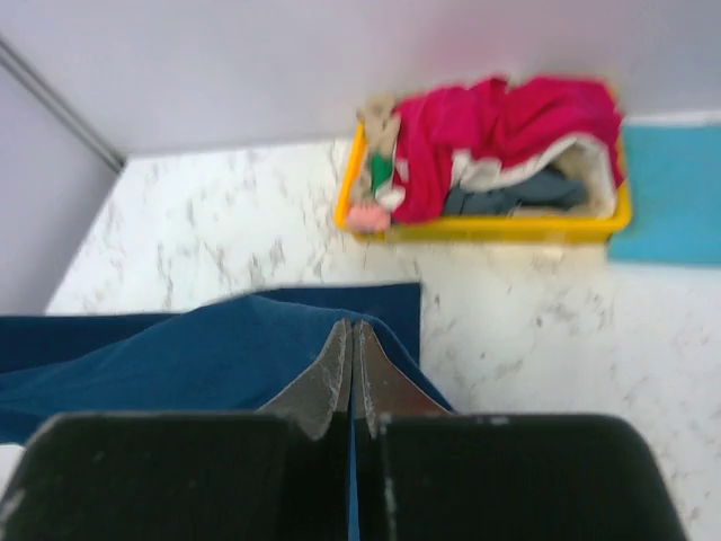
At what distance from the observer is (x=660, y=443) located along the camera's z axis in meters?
0.438

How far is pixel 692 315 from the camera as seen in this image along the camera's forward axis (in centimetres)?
48.9

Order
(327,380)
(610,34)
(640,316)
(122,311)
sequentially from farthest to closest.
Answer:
(122,311) > (610,34) > (640,316) > (327,380)

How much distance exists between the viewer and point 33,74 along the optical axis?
0.786 m

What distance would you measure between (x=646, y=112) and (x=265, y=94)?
59.6 cm

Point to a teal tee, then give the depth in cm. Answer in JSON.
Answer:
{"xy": [676, 192], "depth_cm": 53.5}

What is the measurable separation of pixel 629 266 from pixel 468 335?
21.4 centimetres

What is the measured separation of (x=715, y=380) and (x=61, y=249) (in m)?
1.058

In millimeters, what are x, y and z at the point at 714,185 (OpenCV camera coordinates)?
(432, -105, 527)

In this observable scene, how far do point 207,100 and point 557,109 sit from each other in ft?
1.905

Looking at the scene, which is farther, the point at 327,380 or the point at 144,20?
the point at 144,20

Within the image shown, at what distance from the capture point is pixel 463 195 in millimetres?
559

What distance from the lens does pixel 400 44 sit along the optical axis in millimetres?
621

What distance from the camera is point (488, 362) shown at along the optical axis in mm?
526

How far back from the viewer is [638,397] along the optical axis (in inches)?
18.24

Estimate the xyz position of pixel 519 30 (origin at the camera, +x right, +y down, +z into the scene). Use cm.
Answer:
(21.3, -31.7, 57.4)

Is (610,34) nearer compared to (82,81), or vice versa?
(610,34)

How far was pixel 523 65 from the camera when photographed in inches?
24.28
